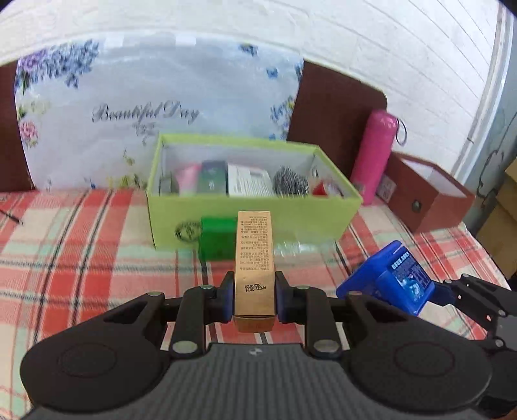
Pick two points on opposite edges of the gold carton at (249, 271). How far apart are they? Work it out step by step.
True span ≈ 2.3 cm
Edge pixels: (234, 271), (275, 271)
Apparent span = 275 - 234 = 41 px
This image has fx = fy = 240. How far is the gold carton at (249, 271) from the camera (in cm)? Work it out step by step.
Depth = focal length · true span / apparent span = 240 · 2.3 / 41 = 13.5 cm
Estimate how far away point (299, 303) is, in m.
0.10
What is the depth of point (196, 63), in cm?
28.6
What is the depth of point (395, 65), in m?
0.36
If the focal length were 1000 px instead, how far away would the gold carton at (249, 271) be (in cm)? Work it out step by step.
Depth = focal length · true span / apparent span = 1000 · 2.3 / 41 = 56.1 cm
